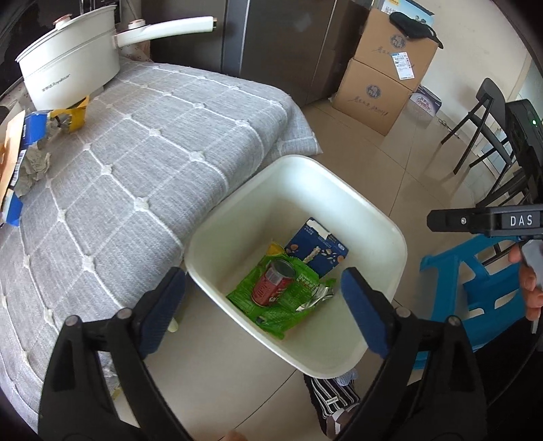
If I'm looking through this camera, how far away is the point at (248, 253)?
Approx. 0.400 meters.
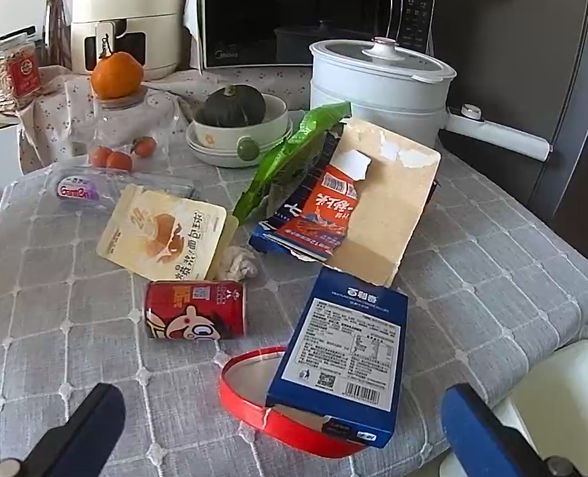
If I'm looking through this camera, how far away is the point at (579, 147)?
Approx. 0.531 meters.
